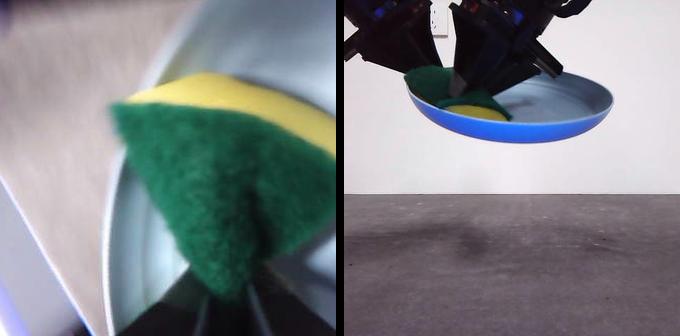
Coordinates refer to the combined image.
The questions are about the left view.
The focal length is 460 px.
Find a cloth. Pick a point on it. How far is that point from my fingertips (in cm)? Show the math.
Where the fingertips would meet: pixel (226, 260), depth ≈ 13.4 cm
Cloth: pixel (241, 173), depth ≈ 12.1 cm
Ahead = object depth − fingertip depth = 12.1 − 13.4 = -1.3 cm
Right of the fingertips ≈ 0.4 cm
Down from the fingertips ≈ -2.5 cm
Total distance = √(ahead² + right² + down²) = √((-1.3)² + 0.4² + (-2.5)²) = 2.8 cm
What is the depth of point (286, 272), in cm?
17.4
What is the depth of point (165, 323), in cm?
8.9
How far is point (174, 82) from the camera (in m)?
0.153
